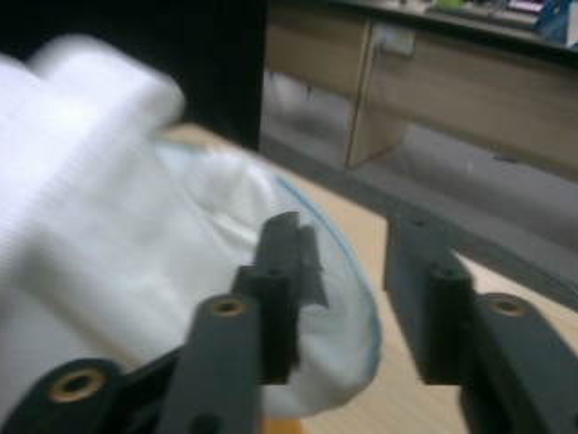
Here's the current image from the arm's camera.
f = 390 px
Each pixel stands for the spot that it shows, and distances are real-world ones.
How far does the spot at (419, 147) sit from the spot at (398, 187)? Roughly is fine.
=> 50 cm
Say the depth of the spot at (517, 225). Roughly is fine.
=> 169 cm
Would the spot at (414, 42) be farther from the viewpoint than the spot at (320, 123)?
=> No
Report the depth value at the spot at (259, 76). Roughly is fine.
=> 142 cm
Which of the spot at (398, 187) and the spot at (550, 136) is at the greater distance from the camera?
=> The spot at (398, 187)
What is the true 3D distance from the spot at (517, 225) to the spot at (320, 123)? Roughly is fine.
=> 123 cm
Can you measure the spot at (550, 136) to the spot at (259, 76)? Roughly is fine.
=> 107 cm
